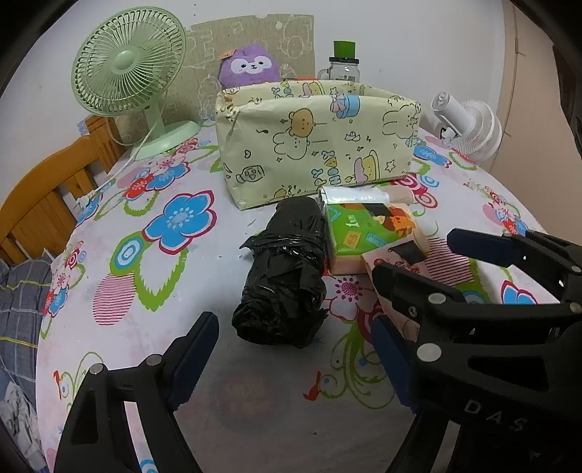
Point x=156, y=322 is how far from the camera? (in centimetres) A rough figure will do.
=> 13cm
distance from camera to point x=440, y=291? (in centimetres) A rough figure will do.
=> 7cm
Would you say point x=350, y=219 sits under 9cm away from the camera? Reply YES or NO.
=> NO
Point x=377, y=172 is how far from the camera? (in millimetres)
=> 211mm
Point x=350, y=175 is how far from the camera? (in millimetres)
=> 205mm
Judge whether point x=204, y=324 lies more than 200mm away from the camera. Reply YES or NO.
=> NO
